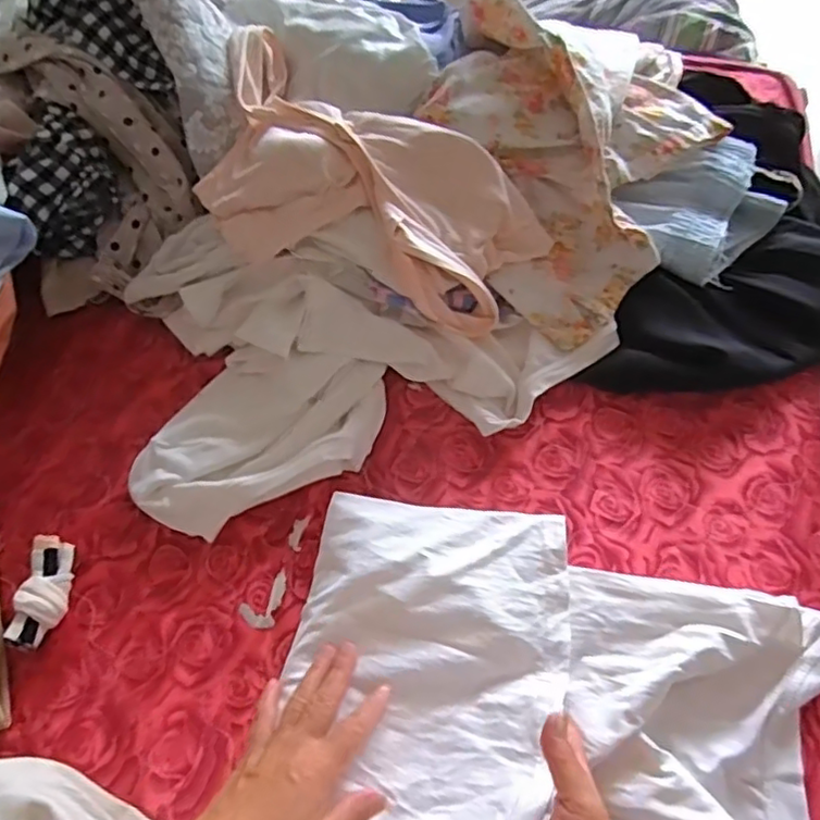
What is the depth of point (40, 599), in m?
0.557
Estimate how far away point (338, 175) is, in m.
0.622
